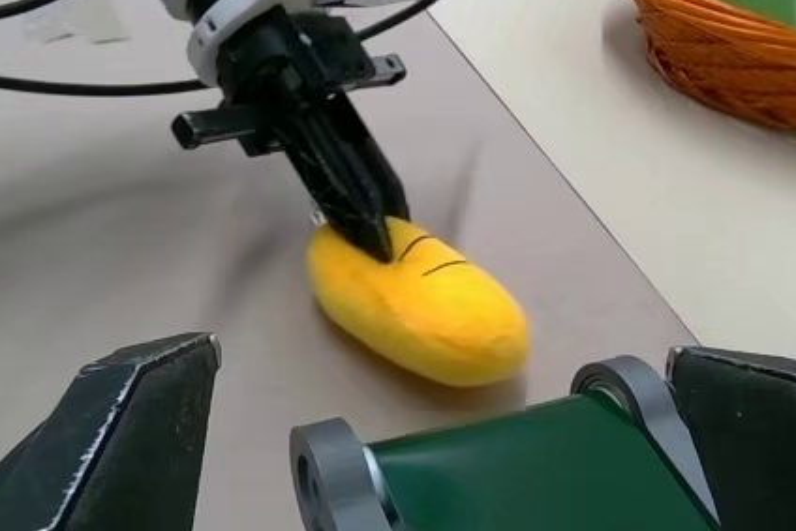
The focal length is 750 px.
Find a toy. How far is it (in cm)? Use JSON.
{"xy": [425, 310], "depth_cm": 27.3}
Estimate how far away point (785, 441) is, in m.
0.076
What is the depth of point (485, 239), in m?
0.386
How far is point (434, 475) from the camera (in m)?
0.202
